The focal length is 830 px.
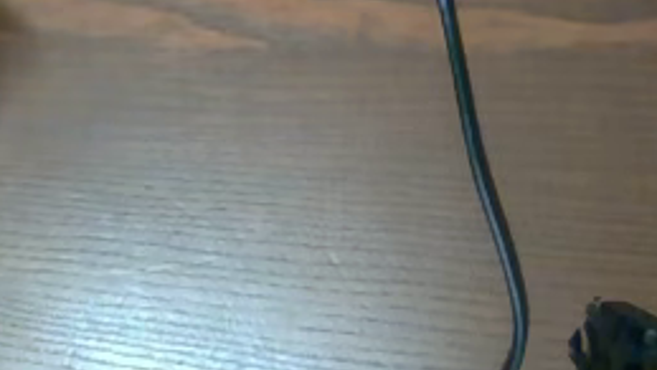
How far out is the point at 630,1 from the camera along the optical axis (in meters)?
0.315

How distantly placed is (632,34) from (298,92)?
11.8 centimetres

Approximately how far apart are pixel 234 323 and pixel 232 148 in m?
0.070

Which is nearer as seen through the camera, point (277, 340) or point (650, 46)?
point (650, 46)

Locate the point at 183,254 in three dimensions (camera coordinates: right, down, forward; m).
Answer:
(-0.059, 0.028, 0.334)

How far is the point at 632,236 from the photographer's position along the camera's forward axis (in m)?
0.327

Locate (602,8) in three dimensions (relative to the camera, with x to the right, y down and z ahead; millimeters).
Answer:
(94, -64, 316)

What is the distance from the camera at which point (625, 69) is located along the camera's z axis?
1.046ft

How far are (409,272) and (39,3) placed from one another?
0.182 m

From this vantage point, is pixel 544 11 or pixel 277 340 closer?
pixel 544 11

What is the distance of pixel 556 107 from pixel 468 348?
95 mm

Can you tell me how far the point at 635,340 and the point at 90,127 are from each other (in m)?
0.268

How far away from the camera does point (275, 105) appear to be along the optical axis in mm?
324

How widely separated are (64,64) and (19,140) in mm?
38

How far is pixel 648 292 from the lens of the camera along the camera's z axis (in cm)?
33.0

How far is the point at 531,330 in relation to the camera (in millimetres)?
333

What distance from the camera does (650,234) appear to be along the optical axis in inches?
12.87

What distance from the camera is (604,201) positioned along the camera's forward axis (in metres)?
0.326

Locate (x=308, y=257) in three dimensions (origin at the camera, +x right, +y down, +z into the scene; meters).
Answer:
(-0.009, 0.028, 0.332)

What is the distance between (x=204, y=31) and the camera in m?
0.321
